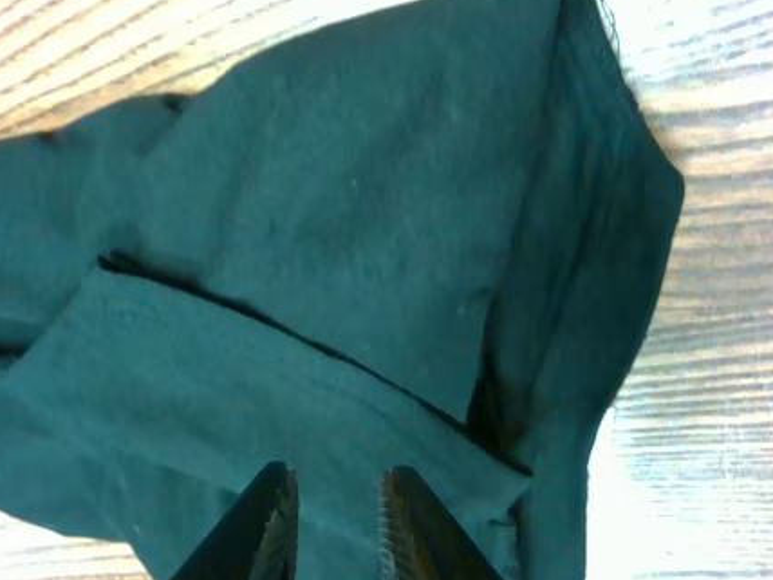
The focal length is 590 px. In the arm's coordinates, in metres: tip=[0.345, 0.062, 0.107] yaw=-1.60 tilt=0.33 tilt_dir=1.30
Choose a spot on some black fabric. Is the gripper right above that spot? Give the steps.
Black fabric: pixel (311, 271)
Spot straight below the gripper: (435, 298)
Offset right in the image ≈ -0.038 m
Offset up in the image ≈ 0.006 m
Image right, in the arm's axes = (cos(yaw), sin(yaw)) = (cos(-1.60), sin(-1.60)) = (-0.029, -1.000)
Image up, in the arm's axes = (-sin(yaw), cos(yaw)) = (1.000, -0.029)
Move = offset right × image right + offset up × image up = -0.038 × (-0.029, -1.000) + 0.006 × (1.000, -0.029) = (0.007, 0.038) m
Target = tip + move = (0.345, 0.062) + (0.007, 0.038) = (0.352, 0.100) m
Distance to move = √(0.007² + 0.038²) = 0.039 m
Lined up (within 0.02 m)? 0.039 ≥ 0.02, so no
